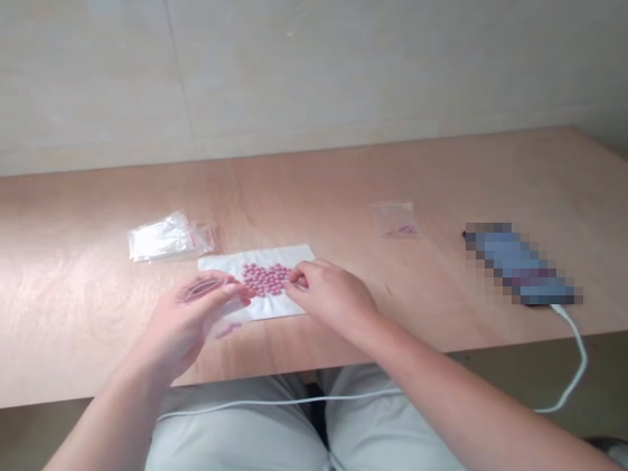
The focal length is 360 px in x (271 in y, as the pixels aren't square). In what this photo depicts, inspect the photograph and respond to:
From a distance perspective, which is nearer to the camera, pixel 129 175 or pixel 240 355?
pixel 240 355

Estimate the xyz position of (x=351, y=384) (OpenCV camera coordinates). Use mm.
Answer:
(45, 257, 503)

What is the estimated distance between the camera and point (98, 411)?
281 millimetres

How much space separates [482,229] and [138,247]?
52.2 centimetres

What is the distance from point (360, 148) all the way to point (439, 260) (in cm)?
35.1

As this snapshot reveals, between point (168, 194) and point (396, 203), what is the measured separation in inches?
15.66

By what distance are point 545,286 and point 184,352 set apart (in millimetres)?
453

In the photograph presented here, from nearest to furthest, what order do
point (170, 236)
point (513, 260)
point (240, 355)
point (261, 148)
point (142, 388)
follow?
1. point (142, 388)
2. point (240, 355)
3. point (170, 236)
4. point (513, 260)
5. point (261, 148)

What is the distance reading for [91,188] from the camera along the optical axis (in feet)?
1.979

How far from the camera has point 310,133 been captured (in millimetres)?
682

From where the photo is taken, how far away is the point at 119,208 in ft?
1.891

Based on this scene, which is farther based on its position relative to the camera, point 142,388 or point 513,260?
point 513,260

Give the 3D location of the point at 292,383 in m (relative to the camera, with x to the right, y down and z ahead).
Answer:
(-0.035, 0.290, 0.555)

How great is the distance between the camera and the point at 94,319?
44.1 cm

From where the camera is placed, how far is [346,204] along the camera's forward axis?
0.642 metres

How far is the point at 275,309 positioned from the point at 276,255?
0.355ft

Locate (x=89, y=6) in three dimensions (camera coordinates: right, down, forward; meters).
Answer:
(-0.286, -0.390, 0.408)

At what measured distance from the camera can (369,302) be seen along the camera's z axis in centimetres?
42.4

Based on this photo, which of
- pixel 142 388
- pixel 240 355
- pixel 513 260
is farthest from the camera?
pixel 513 260

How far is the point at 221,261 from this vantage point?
0.528 metres

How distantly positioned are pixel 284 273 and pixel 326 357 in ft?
0.498

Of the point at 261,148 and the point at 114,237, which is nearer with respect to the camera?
the point at 114,237

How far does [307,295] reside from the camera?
45.0 centimetres
